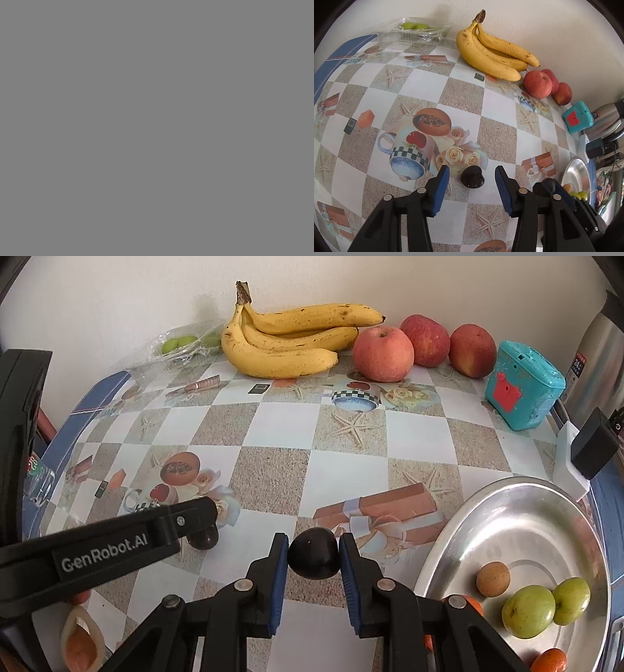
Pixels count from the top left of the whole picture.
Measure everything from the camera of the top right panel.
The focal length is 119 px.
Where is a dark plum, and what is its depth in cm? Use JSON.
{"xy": [472, 176], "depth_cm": 12.4}
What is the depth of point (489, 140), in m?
0.169
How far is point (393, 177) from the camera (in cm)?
11.2
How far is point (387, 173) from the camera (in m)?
0.111
